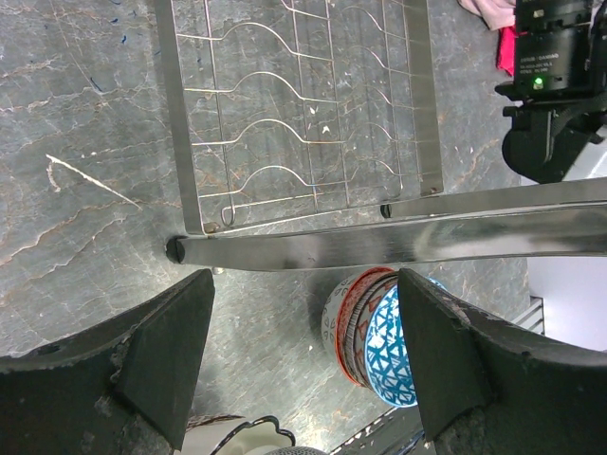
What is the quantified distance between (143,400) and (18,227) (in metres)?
0.21

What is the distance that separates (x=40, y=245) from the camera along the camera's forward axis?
9.53 inches

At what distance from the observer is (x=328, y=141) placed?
1.320ft

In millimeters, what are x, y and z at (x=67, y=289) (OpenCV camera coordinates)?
(-166, 43, 251)

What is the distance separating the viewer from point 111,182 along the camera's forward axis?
269mm

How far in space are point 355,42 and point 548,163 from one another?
0.811ft

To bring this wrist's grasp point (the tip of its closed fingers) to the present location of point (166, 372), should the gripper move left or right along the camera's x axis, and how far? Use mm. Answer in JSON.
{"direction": "left", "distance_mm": 36}

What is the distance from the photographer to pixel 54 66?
9.74 inches

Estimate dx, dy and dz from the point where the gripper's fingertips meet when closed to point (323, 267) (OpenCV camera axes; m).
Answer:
(0.010, 0.001, 0.034)

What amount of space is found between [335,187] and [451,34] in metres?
0.35

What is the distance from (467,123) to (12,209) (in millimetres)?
588

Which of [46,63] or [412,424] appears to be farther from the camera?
[412,424]

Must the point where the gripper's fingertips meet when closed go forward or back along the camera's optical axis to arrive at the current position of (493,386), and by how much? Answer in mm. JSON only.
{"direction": "back", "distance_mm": 78}

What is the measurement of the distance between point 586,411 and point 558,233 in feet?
0.34

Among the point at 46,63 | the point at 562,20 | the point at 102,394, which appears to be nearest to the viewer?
the point at 102,394

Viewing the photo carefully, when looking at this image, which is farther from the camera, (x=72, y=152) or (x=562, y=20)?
(x=562, y=20)

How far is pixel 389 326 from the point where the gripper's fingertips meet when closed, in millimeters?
181

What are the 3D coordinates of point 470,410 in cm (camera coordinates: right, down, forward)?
(3.6, 4.1, 8.1)

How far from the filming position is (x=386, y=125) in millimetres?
464

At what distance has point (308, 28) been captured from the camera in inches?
15.19

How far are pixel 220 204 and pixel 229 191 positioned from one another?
0.57 inches

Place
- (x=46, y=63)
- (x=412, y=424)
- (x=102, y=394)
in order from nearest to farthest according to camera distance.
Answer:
(x=102, y=394)
(x=46, y=63)
(x=412, y=424)

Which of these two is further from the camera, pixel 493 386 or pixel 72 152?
pixel 72 152

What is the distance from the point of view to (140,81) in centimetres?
28.2

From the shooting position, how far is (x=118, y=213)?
10.68 inches

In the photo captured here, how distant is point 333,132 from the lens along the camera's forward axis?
1.334 feet

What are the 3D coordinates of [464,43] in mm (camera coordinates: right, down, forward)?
(248, -294, 586)
